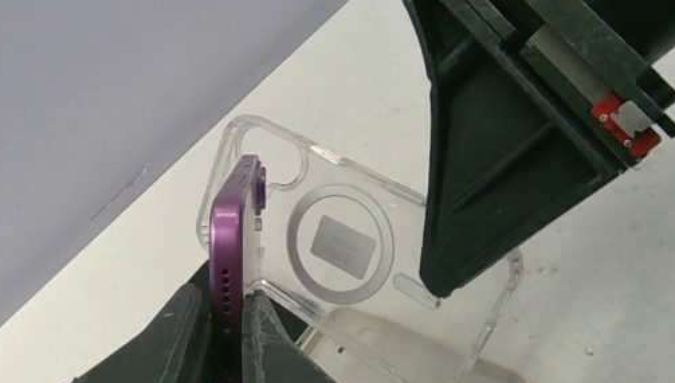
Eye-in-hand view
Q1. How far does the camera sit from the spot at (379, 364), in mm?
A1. 382 mm

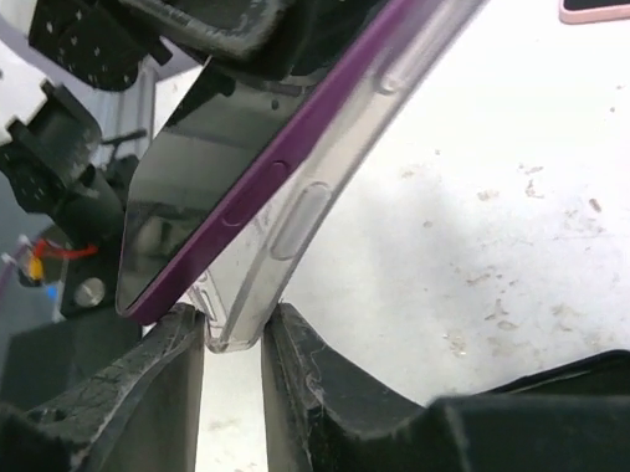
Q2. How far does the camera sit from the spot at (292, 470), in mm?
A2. 66 mm

